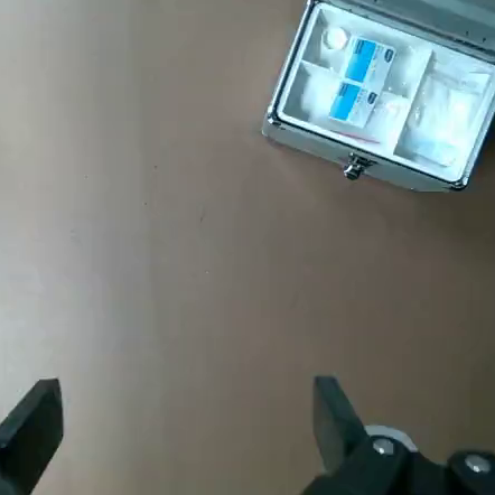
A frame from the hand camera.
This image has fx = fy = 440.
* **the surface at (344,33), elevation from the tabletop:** 4 inches
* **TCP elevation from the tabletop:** 19 inches
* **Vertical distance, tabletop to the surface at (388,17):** 4 inches
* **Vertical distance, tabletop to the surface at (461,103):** 4 inches
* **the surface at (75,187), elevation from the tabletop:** 0 inches
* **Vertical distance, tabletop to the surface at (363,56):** 5 inches
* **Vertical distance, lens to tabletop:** 25 inches
